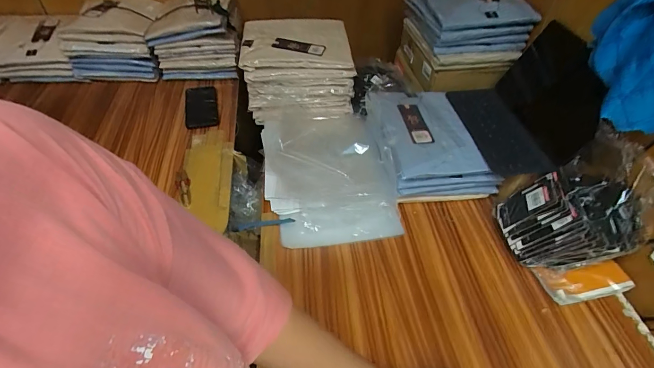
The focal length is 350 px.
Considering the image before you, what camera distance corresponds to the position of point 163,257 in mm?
244

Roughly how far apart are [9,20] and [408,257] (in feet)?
4.336

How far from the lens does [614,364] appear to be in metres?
0.516

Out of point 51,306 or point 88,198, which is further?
point 88,198

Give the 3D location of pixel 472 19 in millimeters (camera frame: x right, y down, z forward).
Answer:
(322, -364, 769)

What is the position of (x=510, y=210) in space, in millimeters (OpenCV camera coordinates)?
(344, 50, 652)

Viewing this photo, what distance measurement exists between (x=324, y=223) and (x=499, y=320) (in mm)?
334

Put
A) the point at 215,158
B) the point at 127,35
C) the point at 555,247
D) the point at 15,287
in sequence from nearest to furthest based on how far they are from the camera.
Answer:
1. the point at 15,287
2. the point at 555,247
3. the point at 215,158
4. the point at 127,35

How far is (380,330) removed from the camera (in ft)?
1.839

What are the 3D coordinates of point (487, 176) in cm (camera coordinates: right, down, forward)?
(31.5, -1.5, 68.3)

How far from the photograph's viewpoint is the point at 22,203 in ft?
0.542

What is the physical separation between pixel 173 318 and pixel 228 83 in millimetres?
941

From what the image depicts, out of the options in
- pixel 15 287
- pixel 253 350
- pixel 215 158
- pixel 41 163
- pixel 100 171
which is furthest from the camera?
pixel 215 158

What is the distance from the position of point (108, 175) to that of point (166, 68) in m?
0.914

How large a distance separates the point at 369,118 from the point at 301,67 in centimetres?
19.7

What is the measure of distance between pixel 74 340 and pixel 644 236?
71.6 centimetres

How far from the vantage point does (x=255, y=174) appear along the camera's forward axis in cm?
84.6

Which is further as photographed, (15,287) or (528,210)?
(528,210)

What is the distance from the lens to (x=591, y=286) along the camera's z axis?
0.599m

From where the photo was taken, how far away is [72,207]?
182mm

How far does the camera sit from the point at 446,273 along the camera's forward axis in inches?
24.84

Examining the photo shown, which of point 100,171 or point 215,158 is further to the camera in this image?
point 215,158

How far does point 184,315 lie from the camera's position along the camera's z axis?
22.3 centimetres
